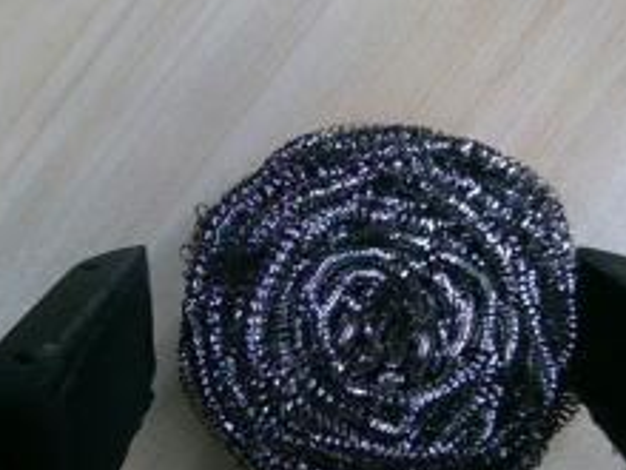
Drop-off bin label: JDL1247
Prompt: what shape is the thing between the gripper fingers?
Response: Roughly round, like a coiled nest

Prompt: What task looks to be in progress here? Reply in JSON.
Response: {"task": "gripping or releasing an object", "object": "metal scourer", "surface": "light wood-grain"}

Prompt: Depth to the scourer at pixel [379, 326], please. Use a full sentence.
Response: The z-distance from the camera to the scourer at pixel [379, 326] is 3.2 inches.

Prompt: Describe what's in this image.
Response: A shiny, dark silver coiled metal scourer sits on a pale wood-grain surface, with black gripper fingers on either side of it.

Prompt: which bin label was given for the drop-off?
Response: JDL1247

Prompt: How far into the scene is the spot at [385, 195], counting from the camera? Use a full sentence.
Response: Measured from the camera, the spot at [385, 195] is 3.3 inches away.

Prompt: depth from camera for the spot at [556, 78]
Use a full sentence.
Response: The spot at [556, 78] sits 5.0 inches from the camera.

